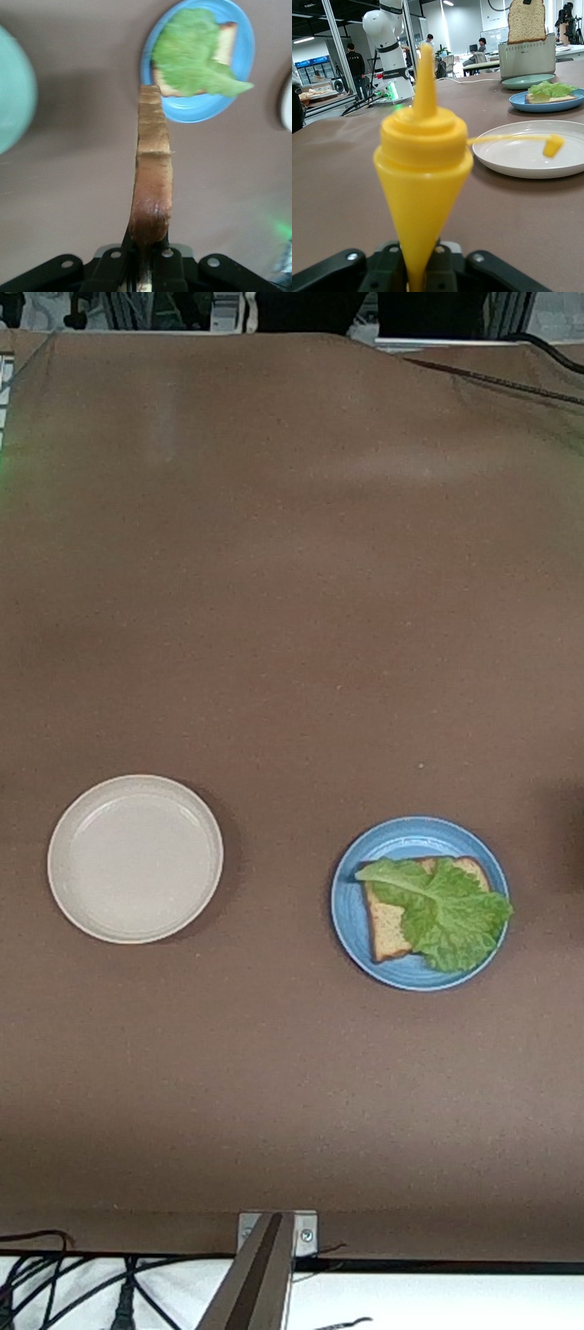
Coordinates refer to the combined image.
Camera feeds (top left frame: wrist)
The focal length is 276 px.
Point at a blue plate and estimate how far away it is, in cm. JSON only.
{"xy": [242, 62], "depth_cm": 47.3}
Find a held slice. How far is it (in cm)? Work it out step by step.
Position in the image: (150, 169)
Opposite edges: (136, 166), (172, 169)
Apparent size = sqrt((172 - 136)**2 + (169 - 166)**2) = 36 px
Physical size ~ 1.8 cm
Depth = focal length * physical size / apparent size = 276 * 1.8 / 36 = 13.8 cm
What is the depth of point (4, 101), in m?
0.339
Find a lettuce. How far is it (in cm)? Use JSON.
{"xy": [191, 55], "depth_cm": 38.7}
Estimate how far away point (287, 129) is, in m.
0.651
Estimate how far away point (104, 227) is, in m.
0.524
